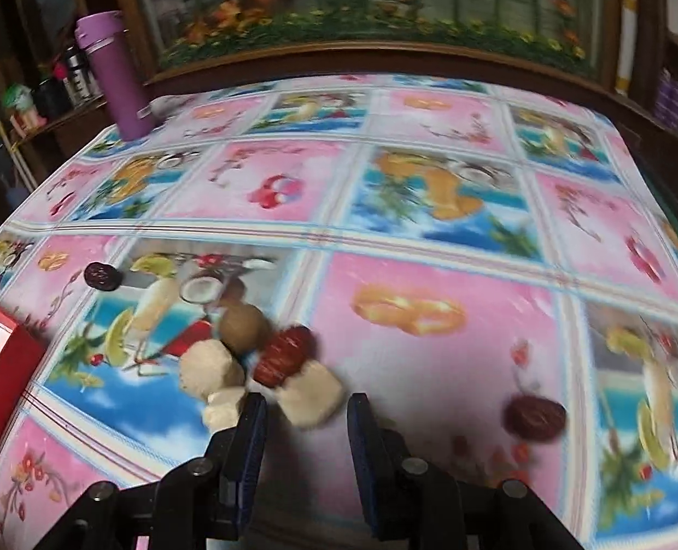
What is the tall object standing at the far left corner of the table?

It is a purple bottle.

Pick the nearer of the brown round fruit @ (x=244, y=328) and point (x=425, y=243).

brown round fruit @ (x=244, y=328)

What's the camera's distance to point (x=139, y=202)? Use cm.

26

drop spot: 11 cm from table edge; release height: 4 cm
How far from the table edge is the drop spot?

11 cm

How much farther off is point (x=544, y=206) than point (x=343, y=516)? Use cm.

12

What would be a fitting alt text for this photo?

A black two-fingered gripper reaches toward dried dates and pale chunks on a colourful patterned tablecloth.

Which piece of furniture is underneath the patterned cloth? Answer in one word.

Table

Between point (x=471, y=251) and the red date @ (x=285, y=353), which is at greater depth?

point (x=471, y=251)

